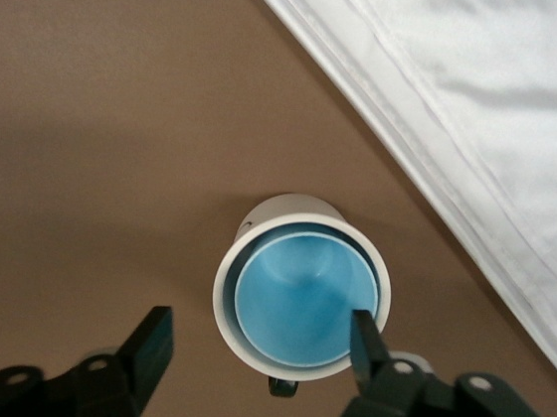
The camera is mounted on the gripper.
Query: How far must the end effector move forward until its tips are level with the small round bright-blue plastic cup at [302, 298]? Reply in plain English.
Result: Estimated 0.10 m.
Query: Which side of the fingers is the small round bright-blue plastic cup at [302, 298] on, and how far over? Reply in plain English.
Result: From here, 0.02 m to the right.
